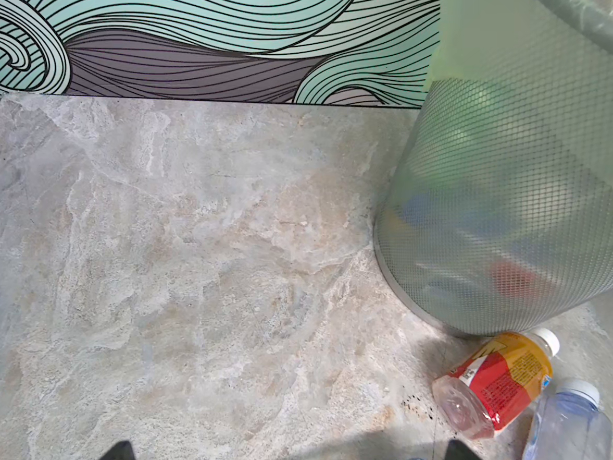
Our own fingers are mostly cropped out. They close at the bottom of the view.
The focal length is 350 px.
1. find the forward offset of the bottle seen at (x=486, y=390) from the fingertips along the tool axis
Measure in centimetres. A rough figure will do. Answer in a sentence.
Along where the gripper points, the separation between its tips and the bottle seen at (x=486, y=390) is 15 cm.
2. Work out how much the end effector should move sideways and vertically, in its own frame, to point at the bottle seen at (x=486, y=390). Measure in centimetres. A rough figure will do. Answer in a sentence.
To line the gripper up with the bottle seen at (x=486, y=390) in its own frame, it should move 17 cm to the right and 15 cm down.
